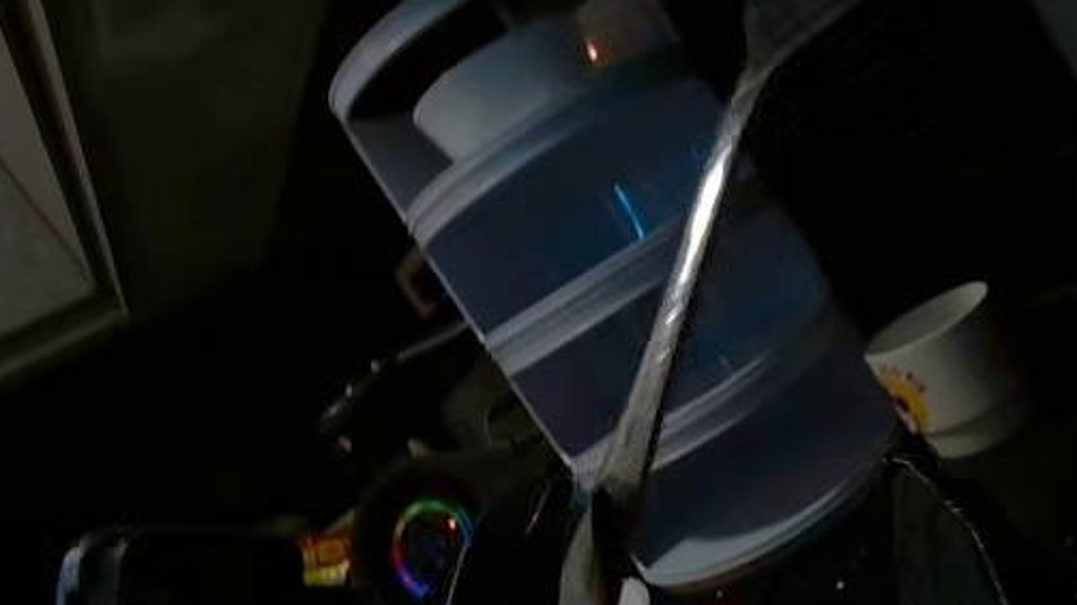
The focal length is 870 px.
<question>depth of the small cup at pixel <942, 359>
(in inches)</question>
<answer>Depth: 19.4in.</answer>
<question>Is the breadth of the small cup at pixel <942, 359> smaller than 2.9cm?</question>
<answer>Nope.</answer>
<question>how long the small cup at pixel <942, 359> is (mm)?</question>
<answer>Looks like 100mm.</answer>
